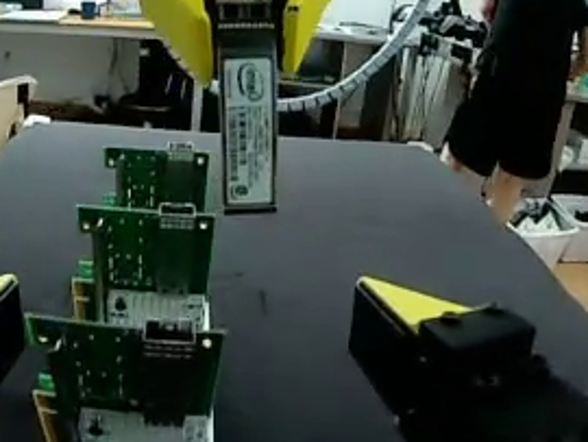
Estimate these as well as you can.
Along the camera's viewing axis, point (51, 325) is 13.1 centimetres out.
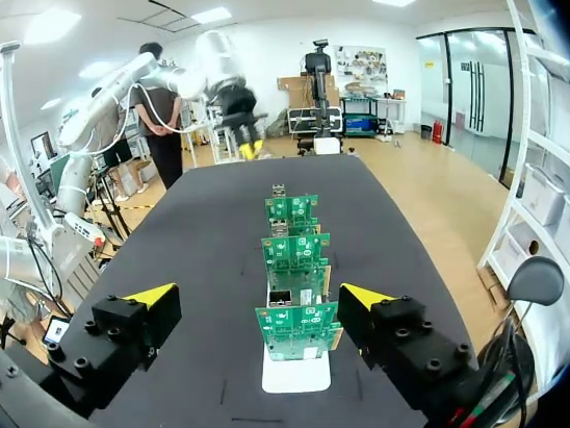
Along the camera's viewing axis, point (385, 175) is 230.2 centimetres out.
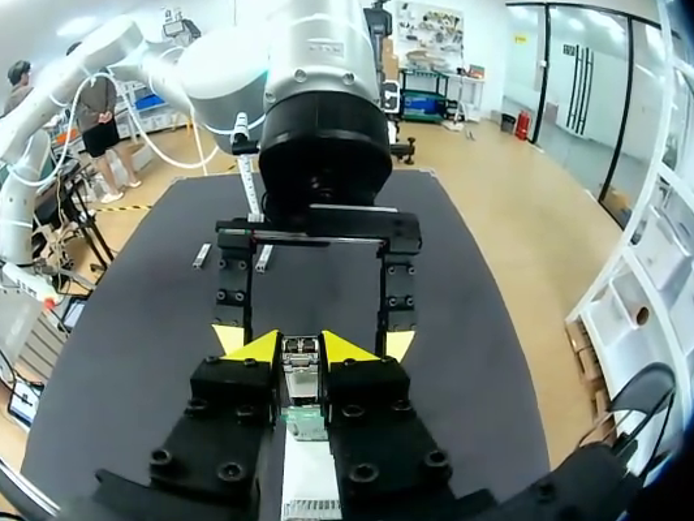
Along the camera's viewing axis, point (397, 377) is 8.8 centimetres out.
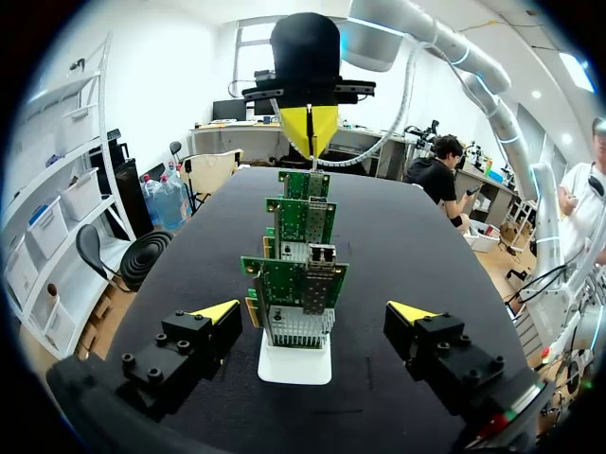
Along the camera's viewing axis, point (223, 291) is 25.7 centimetres out.
